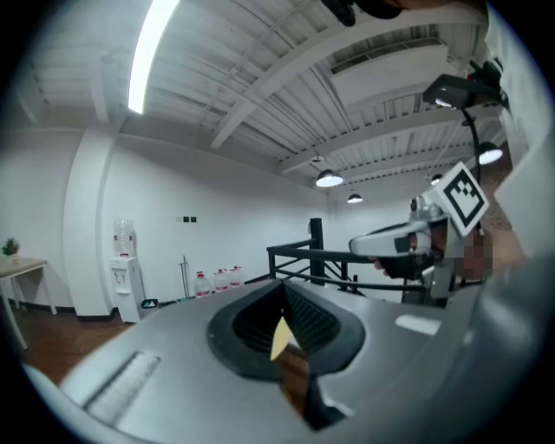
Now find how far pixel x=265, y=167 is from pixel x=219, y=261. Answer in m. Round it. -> Approximately 2.26 m.
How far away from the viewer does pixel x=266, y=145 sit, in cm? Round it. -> It's 251 cm away.
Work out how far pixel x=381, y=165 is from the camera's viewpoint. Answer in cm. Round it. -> Pixel x=381, y=165 sits about 308 cm away.
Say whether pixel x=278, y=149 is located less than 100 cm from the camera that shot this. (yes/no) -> no
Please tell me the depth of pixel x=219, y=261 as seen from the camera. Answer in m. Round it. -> 2.07 m, roughly.
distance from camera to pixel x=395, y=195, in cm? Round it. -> Roughly 407 cm from the viewpoint.
